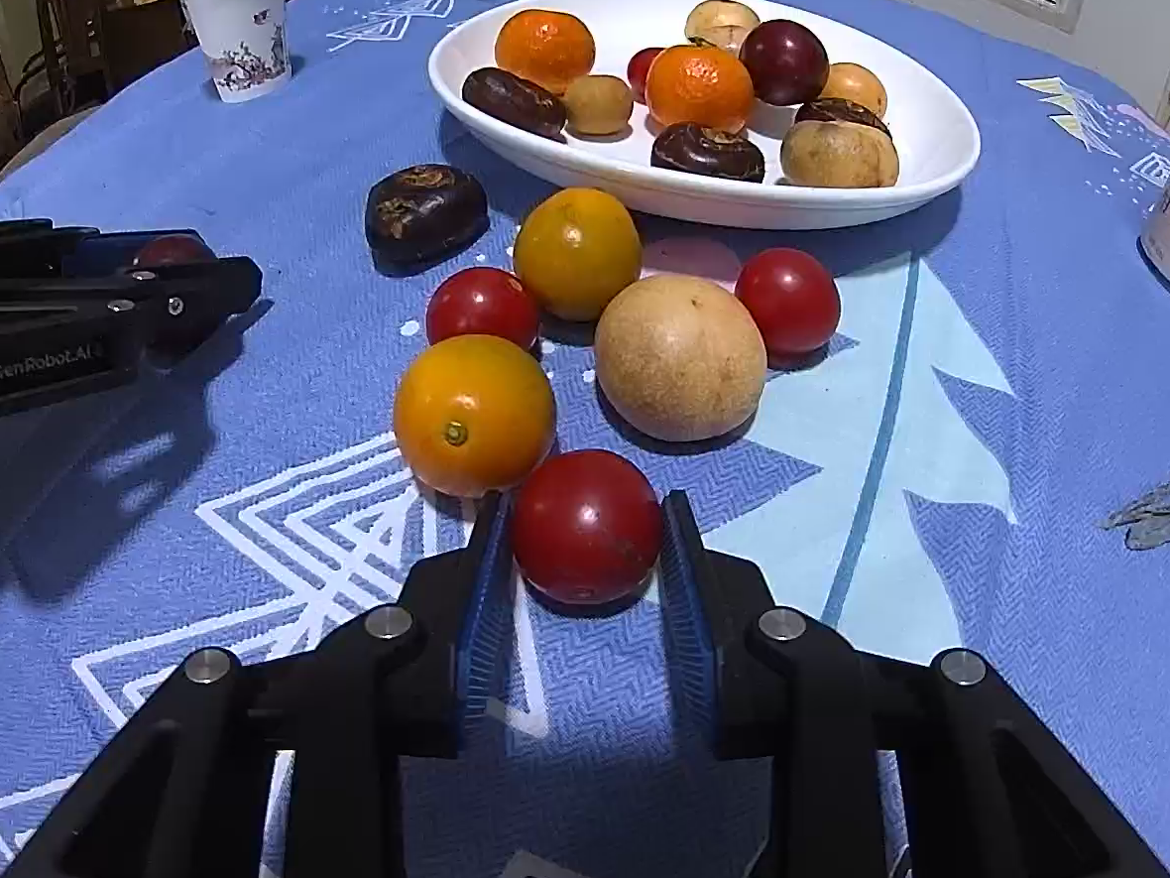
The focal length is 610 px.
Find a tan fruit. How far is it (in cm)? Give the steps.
Pixel: (680, 355)
Edges: (595, 358), (765, 358)
Span in the image = 765 - 595 = 170 px
Actual span ≈ 4.2 cm
Depth = focal length × actual span / span in the image = 610 × 4.2 / 170 = 15.1 cm
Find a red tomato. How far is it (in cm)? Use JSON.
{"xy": [586, 517], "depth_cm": 11.4}
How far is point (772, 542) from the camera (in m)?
0.14
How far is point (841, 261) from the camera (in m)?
0.21
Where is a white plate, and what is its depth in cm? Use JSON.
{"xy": [928, 118], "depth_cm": 25.3}
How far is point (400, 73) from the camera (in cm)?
32.8
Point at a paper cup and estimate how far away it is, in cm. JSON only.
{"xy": [234, 6], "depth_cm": 27.5}
